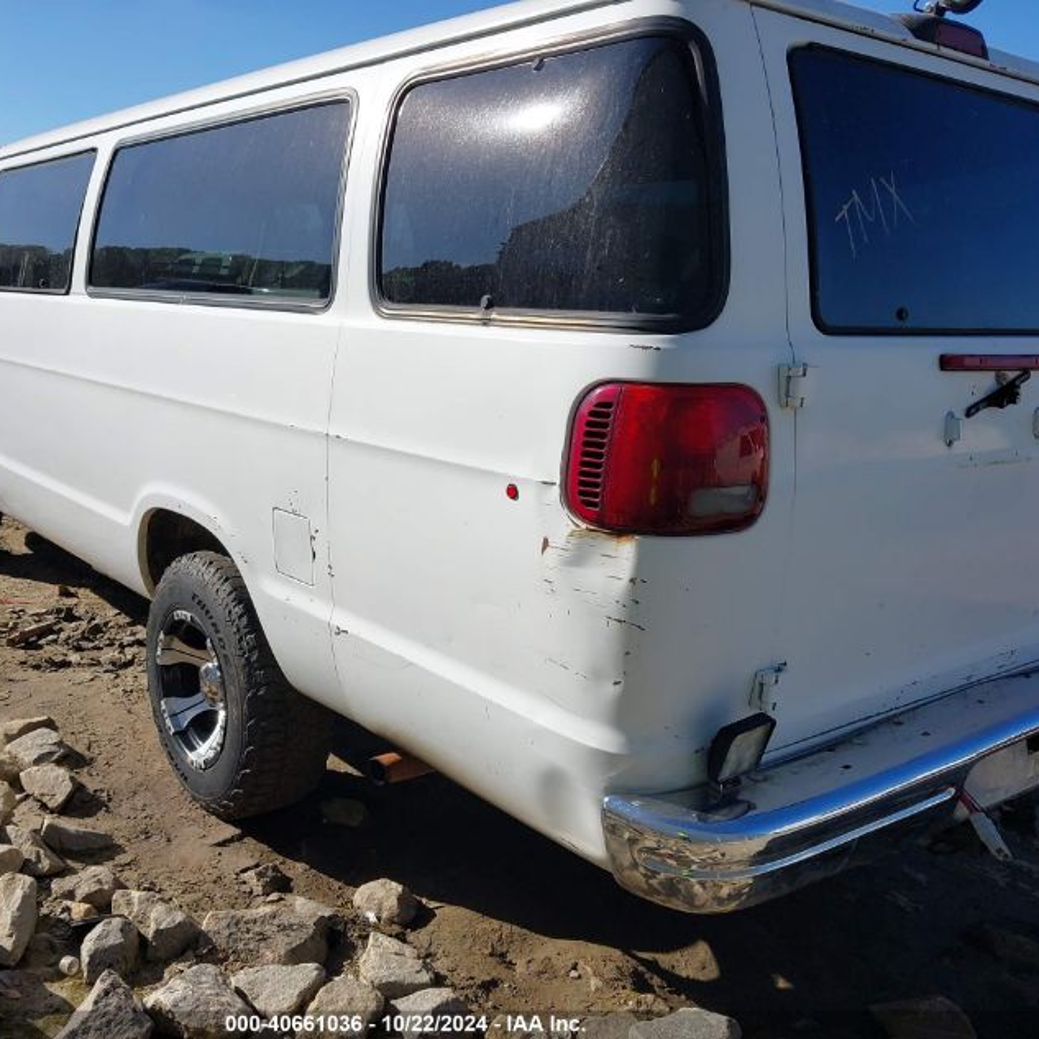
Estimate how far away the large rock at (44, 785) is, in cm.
372.1
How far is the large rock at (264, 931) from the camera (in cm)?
292.0
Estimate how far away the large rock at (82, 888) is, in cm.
311.1
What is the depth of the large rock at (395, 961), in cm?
280.3
